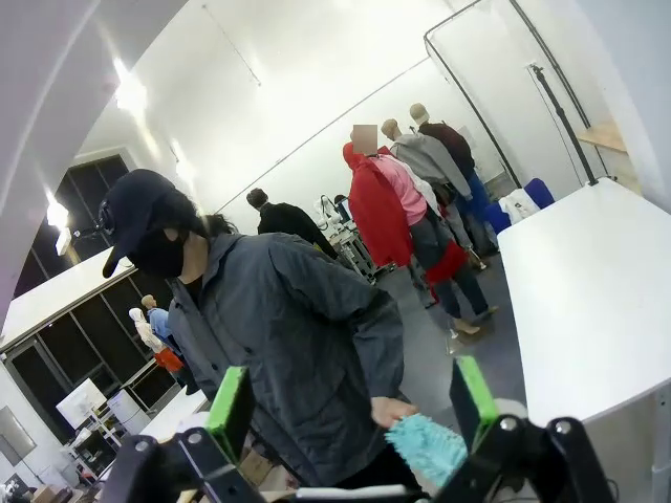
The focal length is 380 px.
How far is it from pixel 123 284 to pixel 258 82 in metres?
4.846

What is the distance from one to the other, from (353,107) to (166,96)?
9.575ft

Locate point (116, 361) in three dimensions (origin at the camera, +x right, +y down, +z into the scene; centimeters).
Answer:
(-420.4, 192.4, 626.6)

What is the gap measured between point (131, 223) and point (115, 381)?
22.853ft

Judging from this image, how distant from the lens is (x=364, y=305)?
0.786 meters

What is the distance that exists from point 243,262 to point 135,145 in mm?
6096

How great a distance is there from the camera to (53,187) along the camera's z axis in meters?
2.295

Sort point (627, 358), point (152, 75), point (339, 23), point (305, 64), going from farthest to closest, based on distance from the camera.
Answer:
point (152, 75)
point (305, 64)
point (339, 23)
point (627, 358)

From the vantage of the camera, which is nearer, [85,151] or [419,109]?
[419,109]

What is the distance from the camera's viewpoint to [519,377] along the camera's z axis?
6.012 ft

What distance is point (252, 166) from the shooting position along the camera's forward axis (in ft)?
17.697

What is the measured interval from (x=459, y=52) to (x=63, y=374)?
7.666 metres

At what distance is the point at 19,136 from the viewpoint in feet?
5.416

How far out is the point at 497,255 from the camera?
336.0cm

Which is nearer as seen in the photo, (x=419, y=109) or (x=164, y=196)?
(x=164, y=196)

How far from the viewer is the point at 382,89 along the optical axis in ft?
14.652

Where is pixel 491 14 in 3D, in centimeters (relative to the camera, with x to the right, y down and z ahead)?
(138.4, -219.6, 265.1)

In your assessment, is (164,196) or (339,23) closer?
(164,196)

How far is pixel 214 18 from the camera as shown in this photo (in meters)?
4.297

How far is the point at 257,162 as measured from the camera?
17.563ft

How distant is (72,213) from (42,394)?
10.746 feet

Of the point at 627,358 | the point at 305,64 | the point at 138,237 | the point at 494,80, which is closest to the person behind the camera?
the point at 627,358

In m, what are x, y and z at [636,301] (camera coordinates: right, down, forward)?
(0.684, 0.091, 0.660)
